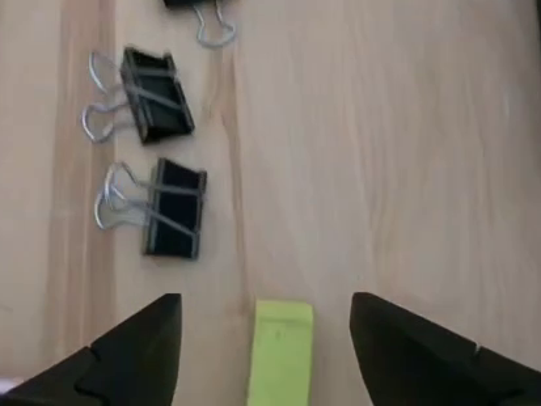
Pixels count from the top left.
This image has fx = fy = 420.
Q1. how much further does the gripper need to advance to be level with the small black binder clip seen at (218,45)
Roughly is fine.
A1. 4 inches

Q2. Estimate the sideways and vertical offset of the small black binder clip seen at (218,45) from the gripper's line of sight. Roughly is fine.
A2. 1 inch left / 3 inches up

